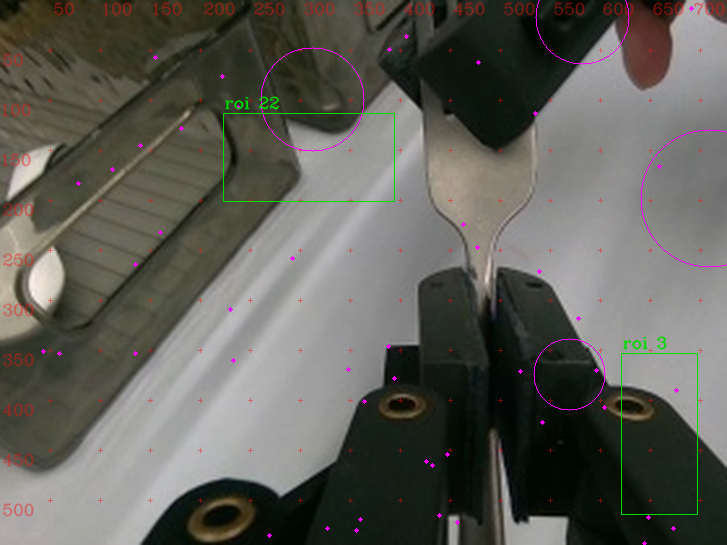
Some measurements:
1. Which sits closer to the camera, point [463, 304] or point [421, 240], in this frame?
point [463, 304]
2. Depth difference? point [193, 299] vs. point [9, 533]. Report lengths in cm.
4.0
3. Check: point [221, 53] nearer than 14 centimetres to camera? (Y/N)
N
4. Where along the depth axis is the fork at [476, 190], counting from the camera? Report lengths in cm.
10.7
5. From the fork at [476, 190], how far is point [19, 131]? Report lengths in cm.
28.9
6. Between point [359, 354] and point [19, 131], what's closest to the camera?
point [359, 354]
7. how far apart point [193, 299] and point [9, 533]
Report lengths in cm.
8.8
